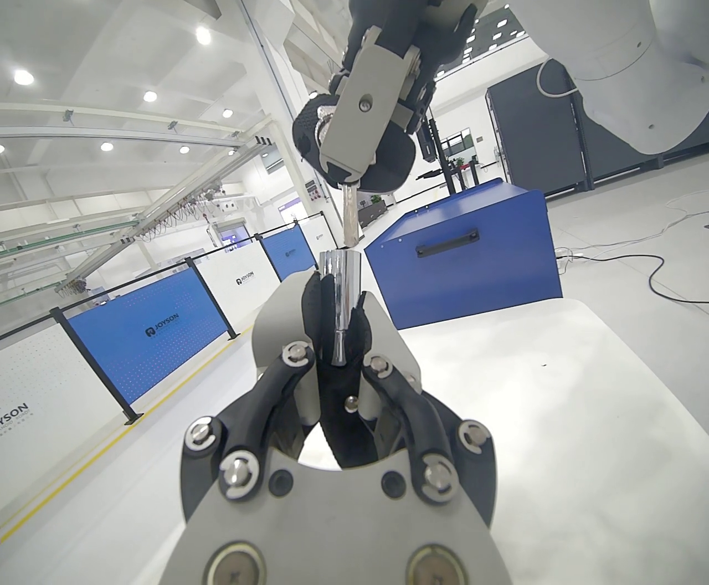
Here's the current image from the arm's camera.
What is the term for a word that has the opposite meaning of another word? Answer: A word with the opposite meaning of another is called an antonym.
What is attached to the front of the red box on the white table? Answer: A dark handle; the box is blue.
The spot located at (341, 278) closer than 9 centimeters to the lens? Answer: no
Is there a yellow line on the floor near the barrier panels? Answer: Yes, a yellow line runs along the floor beside the panels.
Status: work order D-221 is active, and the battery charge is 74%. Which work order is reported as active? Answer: The active work order is D-221.
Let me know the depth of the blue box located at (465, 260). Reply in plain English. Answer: Around 62.0 centimeters.
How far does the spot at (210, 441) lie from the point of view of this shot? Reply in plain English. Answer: I'd say 6.9 centimeters.
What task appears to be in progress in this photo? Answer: Two robotic grippers appear to be handling a shiny metal object between them, possibly passing it over or fitting its parts together.
